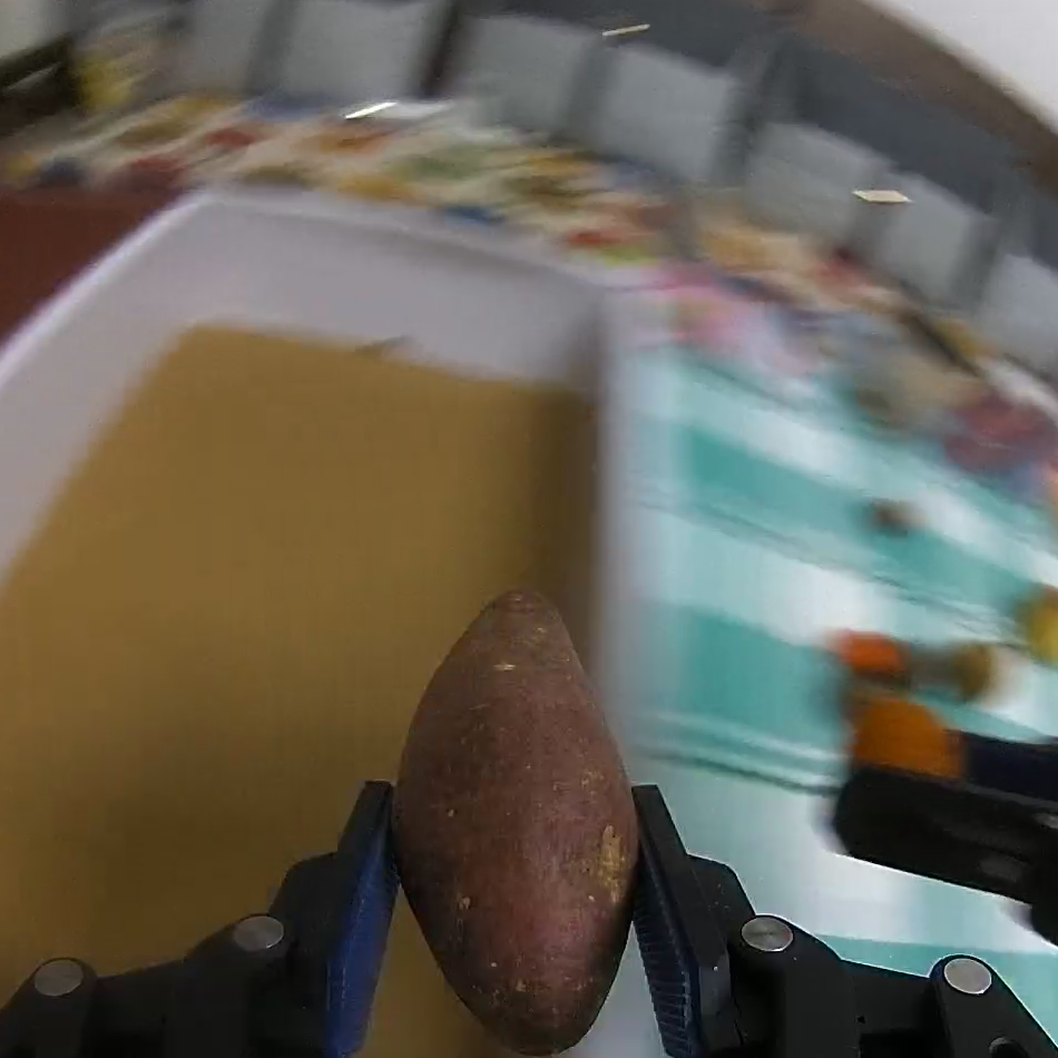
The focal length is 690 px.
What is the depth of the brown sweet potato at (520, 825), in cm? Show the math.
Physical size ~ 3.9 cm
Endpoints: (399, 866), (629, 789)
Apparent size = sqrt((629 - 399)**2 + (866 - 789)**2) = 243 px
Distance from the camera = focal length * physical size / apparent size = 690 * 3.9 / 243 = 11.1 cm
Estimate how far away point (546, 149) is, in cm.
104.2
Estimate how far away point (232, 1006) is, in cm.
6.2
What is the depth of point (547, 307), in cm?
41.5
